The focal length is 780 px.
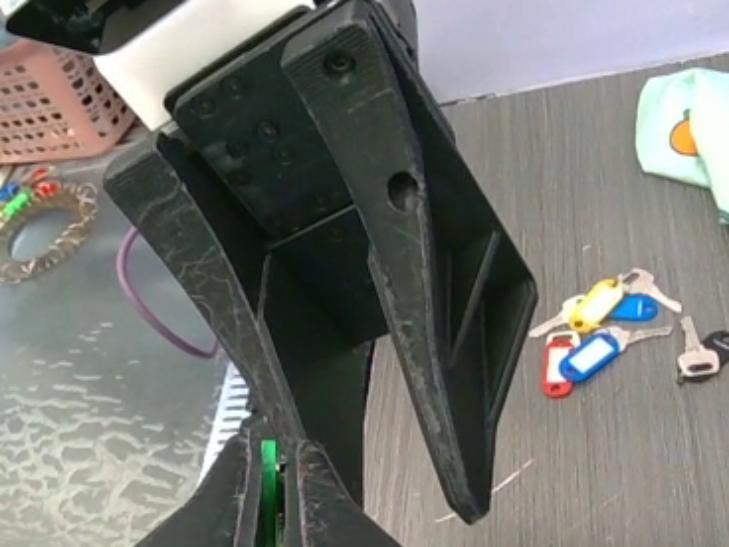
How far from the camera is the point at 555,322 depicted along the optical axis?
614 mm

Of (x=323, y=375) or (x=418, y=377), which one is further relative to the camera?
(x=323, y=375)

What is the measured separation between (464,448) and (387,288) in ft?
0.14

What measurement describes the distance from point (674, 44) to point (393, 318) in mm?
738

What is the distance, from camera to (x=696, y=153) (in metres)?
0.66

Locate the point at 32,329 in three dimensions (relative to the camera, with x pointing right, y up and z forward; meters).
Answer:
(-0.351, -0.058, 0.793)

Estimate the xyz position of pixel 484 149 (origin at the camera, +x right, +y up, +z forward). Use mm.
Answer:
(112, 116, 774)

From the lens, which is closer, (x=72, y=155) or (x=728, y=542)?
(x=728, y=542)

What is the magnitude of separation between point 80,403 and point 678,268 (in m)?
0.52

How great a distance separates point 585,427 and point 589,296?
0.11 metres

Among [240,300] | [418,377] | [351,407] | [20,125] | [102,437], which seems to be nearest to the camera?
[418,377]

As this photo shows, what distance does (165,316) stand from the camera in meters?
0.75

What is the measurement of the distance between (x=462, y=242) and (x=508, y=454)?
0.36m

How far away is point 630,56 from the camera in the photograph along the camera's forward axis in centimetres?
84.2

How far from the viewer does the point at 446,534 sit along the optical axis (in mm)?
520

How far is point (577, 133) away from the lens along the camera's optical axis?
2.461 feet

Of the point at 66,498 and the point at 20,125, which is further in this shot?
the point at 20,125

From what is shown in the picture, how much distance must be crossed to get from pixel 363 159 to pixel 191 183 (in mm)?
49

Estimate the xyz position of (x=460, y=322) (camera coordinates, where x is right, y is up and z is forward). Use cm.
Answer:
(2.4, -1.3, 20.3)

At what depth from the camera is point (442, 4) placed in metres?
0.83

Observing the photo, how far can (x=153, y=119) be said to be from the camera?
221 millimetres

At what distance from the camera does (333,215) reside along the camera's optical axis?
8.97 inches

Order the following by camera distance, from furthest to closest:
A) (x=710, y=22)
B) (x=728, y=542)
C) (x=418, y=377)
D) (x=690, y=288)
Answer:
(x=710, y=22) > (x=690, y=288) > (x=728, y=542) > (x=418, y=377)
